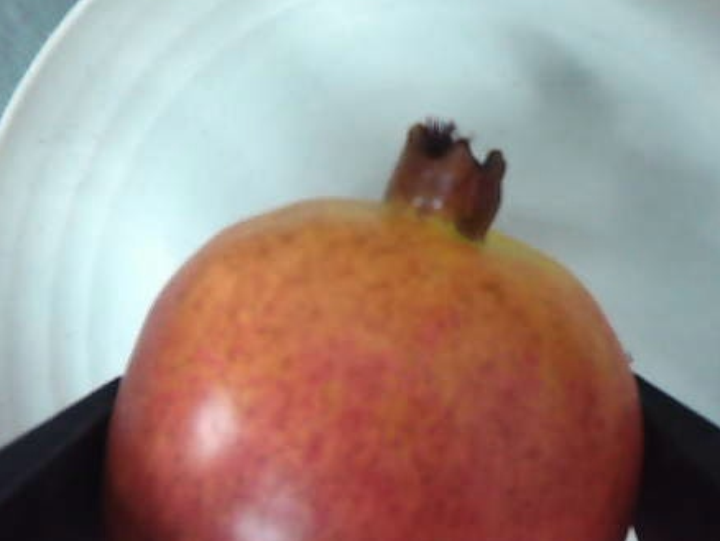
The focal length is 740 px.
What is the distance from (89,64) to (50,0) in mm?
30

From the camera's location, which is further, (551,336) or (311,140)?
(311,140)

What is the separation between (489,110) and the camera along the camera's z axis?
15.0 centimetres

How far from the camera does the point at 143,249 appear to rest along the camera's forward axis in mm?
171

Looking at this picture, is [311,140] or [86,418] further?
[311,140]

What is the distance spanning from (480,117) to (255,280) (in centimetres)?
8.1

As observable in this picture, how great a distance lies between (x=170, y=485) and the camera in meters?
0.082

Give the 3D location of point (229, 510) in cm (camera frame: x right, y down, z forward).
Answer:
(-1.3, 2.4, 7.8)

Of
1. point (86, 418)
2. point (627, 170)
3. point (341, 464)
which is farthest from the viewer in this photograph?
point (627, 170)

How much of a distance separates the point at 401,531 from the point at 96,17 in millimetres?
124

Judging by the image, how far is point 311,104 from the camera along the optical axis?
16.0cm

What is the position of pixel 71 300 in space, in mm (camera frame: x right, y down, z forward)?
(-66, 7, 172)

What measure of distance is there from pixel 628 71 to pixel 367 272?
87 millimetres

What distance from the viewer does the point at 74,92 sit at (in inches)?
6.23

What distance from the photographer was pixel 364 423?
0.079m

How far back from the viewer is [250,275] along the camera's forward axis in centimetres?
8.7

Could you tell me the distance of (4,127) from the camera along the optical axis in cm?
15.5

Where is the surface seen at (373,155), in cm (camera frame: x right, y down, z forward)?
(0.3, -2.5, 15.7)

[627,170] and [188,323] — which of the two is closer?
[188,323]

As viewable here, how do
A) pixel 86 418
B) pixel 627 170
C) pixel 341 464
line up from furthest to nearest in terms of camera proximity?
pixel 627 170
pixel 86 418
pixel 341 464

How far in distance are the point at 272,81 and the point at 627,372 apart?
0.326ft

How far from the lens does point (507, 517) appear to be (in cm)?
8.0

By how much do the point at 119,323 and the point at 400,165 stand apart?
0.320 ft
